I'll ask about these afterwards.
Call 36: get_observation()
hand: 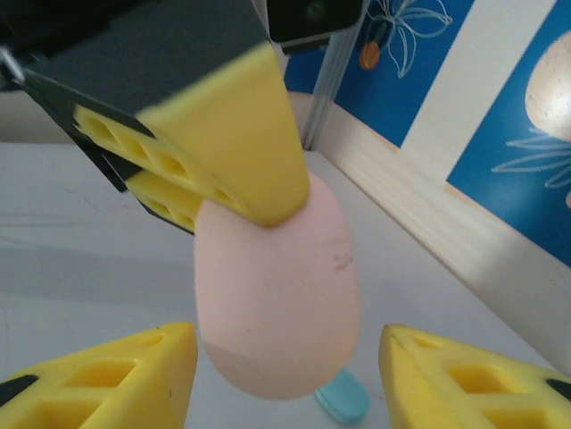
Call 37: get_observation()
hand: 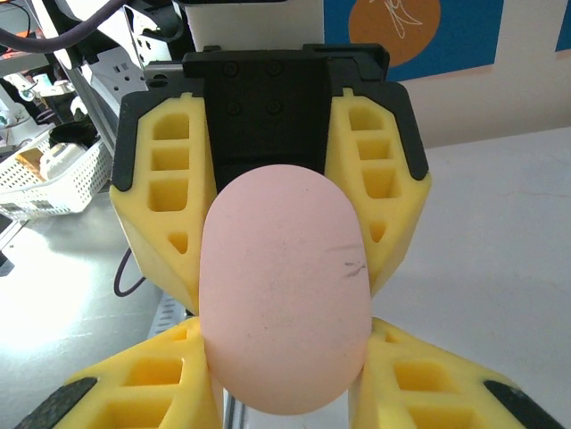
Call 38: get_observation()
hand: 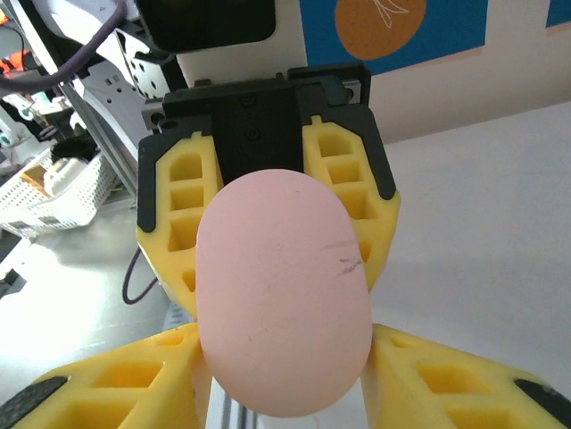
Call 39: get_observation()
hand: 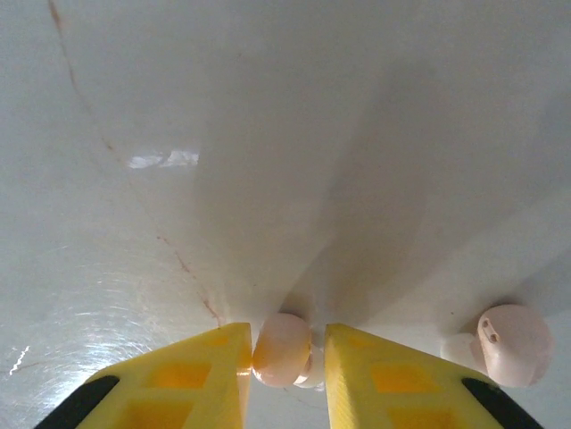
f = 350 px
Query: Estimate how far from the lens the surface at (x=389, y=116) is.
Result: 0.061m
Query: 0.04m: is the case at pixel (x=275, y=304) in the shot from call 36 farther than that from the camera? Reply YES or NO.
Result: YES
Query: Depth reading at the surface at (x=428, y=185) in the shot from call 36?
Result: 0.686m
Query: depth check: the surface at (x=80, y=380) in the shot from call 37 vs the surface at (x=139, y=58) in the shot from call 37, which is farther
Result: the surface at (x=139, y=58) in the shot from call 37
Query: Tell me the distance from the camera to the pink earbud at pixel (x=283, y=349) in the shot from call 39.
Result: 0.084m
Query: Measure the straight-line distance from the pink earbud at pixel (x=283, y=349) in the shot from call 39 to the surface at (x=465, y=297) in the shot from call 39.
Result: 0.046m
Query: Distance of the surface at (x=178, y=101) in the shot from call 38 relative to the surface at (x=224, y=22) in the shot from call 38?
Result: 0.034m
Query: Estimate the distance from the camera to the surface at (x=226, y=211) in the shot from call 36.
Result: 0.085m
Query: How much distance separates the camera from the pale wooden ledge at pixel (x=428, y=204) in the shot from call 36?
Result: 0.688m
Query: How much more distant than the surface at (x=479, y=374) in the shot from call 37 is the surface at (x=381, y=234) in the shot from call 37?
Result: 0.028m
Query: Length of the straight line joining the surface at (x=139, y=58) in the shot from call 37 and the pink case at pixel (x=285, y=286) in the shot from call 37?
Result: 0.266m
